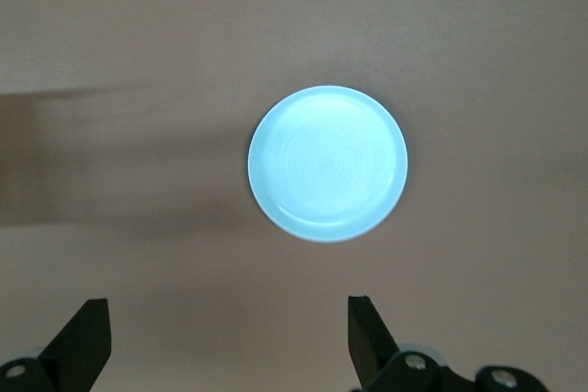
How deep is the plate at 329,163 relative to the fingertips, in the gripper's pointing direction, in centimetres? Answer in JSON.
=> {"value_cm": 32.8}
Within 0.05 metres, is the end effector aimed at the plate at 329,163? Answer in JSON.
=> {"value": false}
